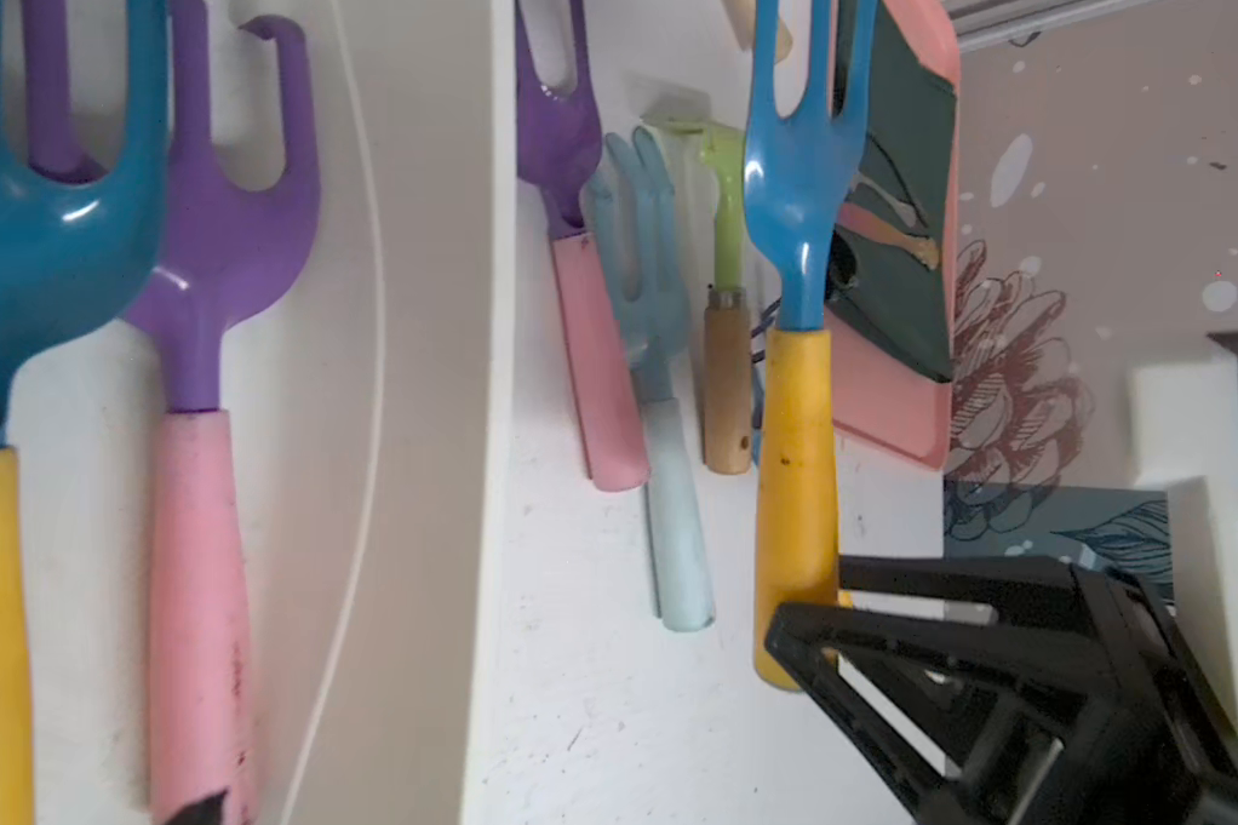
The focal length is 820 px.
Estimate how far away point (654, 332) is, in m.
0.375
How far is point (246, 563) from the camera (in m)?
0.228
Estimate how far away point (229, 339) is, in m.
0.230
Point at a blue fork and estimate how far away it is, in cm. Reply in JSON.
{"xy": [649, 314], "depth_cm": 37.3}
